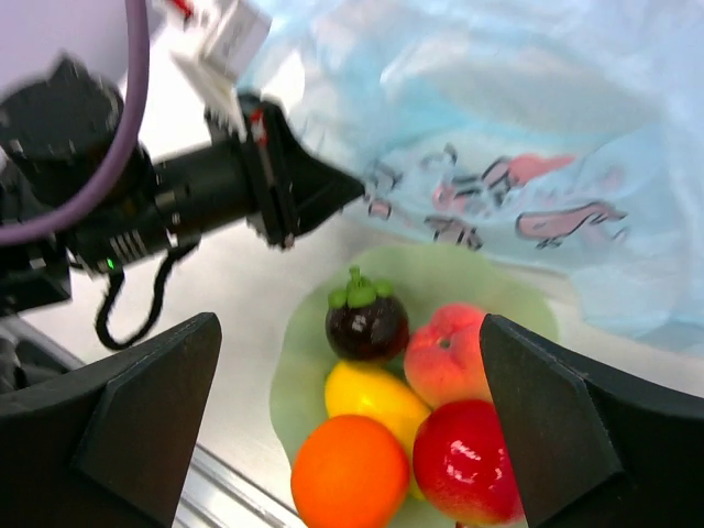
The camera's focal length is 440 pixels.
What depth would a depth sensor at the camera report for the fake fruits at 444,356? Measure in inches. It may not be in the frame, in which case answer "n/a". 11.9
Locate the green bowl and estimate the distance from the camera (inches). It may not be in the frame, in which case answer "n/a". 295,331, 14.2 inches
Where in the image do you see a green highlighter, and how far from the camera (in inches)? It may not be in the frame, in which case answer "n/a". n/a
